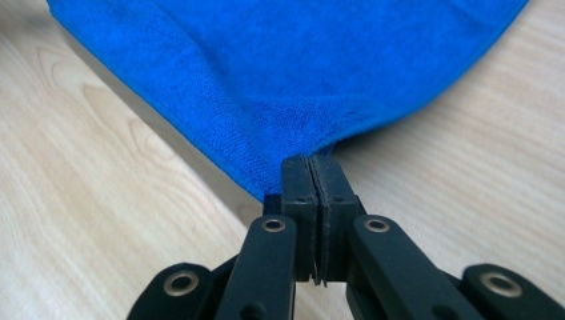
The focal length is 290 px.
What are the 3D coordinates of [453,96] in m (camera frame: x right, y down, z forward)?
(0.105, -0.038, 0.176)

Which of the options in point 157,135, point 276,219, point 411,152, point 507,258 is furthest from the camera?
point 157,135

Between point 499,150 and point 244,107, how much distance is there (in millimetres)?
147

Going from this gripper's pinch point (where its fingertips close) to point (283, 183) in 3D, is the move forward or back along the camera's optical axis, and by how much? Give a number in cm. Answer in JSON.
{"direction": "back", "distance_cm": 2.6}

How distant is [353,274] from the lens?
7.0 cm

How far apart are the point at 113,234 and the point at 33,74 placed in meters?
0.16

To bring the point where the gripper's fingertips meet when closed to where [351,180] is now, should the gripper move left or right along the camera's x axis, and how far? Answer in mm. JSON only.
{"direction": "right", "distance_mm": 29}

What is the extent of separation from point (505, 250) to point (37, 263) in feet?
0.77

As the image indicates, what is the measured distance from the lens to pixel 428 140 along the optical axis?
164mm

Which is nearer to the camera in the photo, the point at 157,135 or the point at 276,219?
the point at 276,219

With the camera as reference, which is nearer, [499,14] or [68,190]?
[68,190]

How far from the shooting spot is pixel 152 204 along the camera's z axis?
162mm

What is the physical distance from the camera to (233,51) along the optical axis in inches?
8.21

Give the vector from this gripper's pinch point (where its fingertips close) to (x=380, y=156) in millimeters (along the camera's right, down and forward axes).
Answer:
(46, -8, 50)

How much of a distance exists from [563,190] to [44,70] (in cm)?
34.6

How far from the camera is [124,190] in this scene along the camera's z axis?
0.551 ft

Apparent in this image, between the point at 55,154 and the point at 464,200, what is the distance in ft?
0.80

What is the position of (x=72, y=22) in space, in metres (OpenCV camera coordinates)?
(-0.168, -0.110, 0.230)

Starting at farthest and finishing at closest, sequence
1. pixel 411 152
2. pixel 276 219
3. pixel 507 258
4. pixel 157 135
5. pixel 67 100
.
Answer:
pixel 67 100 → pixel 157 135 → pixel 411 152 → pixel 507 258 → pixel 276 219

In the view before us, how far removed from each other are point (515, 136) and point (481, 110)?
23 mm

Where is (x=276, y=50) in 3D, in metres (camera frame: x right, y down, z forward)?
(-0.004, -0.078, 0.205)

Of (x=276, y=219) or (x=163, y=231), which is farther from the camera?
(x=163, y=231)

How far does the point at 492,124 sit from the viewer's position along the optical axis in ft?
0.54

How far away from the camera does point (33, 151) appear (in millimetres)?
188

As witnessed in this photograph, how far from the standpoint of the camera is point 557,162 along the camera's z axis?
151mm

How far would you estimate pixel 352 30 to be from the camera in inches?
8.14

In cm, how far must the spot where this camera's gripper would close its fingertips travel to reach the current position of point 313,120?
6.5
